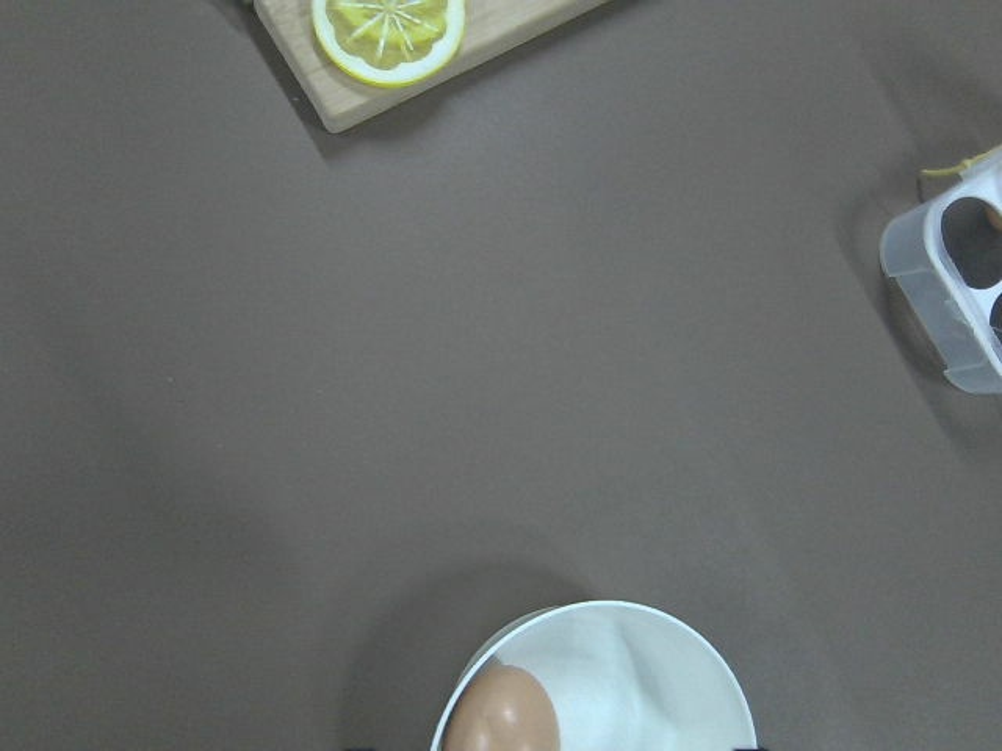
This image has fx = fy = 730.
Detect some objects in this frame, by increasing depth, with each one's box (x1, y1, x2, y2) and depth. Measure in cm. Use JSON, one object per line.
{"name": "brown egg", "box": [443, 665, 559, 751], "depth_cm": 26.1}
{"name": "lemon slice", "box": [312, 0, 465, 88], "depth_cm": 28.3}
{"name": "wooden cutting board", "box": [254, 0, 607, 133], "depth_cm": 30.0}
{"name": "white bowl", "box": [431, 601, 758, 751], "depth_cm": 30.1}
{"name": "clear plastic egg holder", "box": [881, 150, 1002, 394], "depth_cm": 31.8}

